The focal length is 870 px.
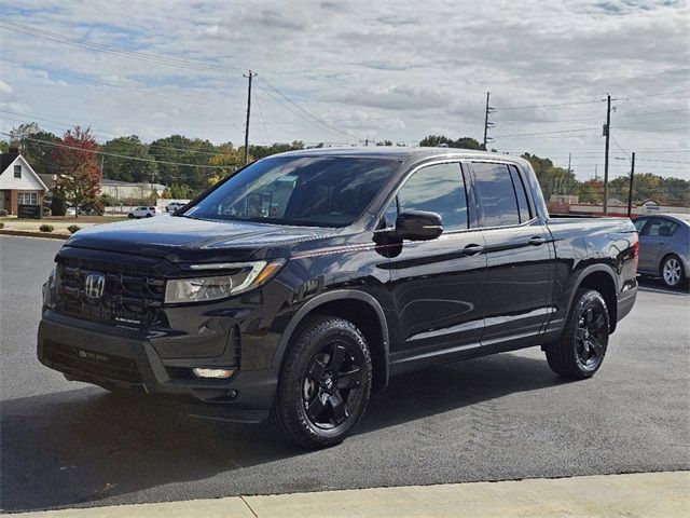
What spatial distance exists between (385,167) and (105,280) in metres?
2.21

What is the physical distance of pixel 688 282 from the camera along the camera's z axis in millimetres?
18000

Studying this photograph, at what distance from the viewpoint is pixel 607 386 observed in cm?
771

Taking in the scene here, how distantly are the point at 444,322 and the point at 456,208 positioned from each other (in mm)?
901

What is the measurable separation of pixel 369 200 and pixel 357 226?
314mm

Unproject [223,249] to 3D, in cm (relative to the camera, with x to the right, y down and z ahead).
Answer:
(-70, -5, 504)

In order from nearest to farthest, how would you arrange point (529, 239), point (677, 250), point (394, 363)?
1. point (394, 363)
2. point (529, 239)
3. point (677, 250)

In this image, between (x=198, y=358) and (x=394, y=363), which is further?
(x=394, y=363)

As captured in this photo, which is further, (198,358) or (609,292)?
(609,292)

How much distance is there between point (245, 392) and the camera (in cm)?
498

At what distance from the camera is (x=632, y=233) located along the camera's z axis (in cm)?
852

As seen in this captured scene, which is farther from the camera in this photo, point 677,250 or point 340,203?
point 677,250

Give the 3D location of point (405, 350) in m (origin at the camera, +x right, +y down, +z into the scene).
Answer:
(0.42, 0.63, 5.99)

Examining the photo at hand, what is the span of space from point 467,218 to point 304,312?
195 centimetres

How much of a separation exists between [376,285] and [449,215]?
1118 millimetres

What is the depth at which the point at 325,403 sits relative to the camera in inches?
216

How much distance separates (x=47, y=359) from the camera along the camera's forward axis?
5.42 meters

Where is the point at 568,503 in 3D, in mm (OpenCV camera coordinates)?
(1212, 1323, 4723)

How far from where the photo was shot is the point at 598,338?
8.05m

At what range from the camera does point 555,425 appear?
6340 millimetres

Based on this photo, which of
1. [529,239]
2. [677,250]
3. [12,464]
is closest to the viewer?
[12,464]

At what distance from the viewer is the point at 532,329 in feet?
23.5

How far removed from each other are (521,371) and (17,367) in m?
4.54
